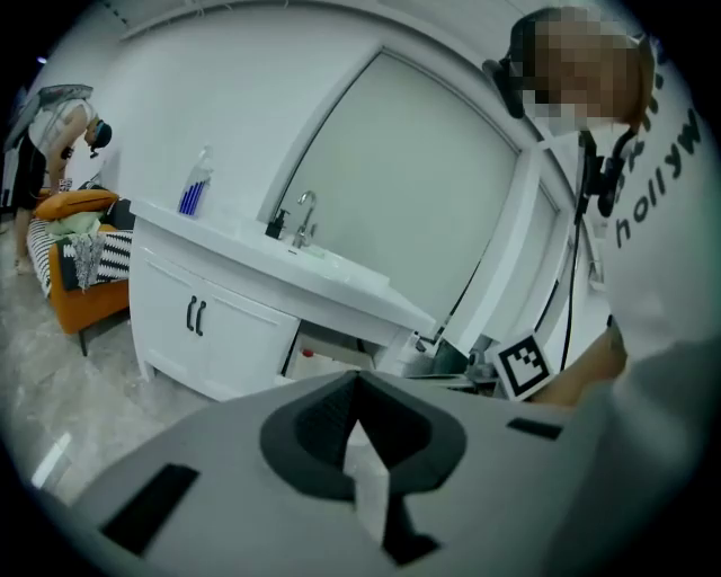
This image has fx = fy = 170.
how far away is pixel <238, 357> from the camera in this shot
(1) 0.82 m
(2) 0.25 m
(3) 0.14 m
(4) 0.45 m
4

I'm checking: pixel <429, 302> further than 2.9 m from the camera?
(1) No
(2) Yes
1

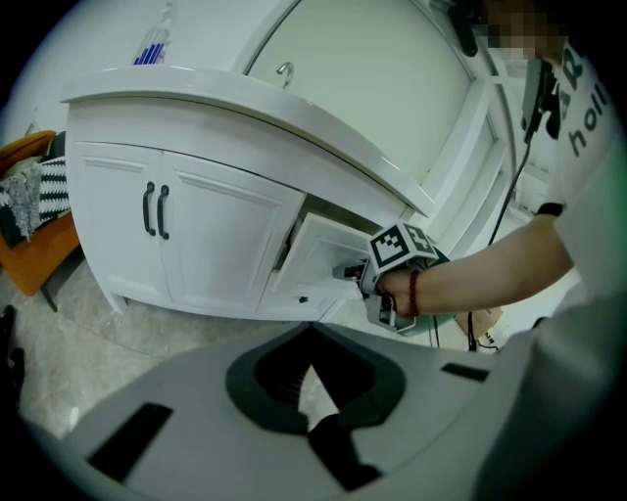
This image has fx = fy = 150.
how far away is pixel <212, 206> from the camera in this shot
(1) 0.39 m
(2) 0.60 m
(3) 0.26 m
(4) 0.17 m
3

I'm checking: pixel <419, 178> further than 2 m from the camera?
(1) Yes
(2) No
2

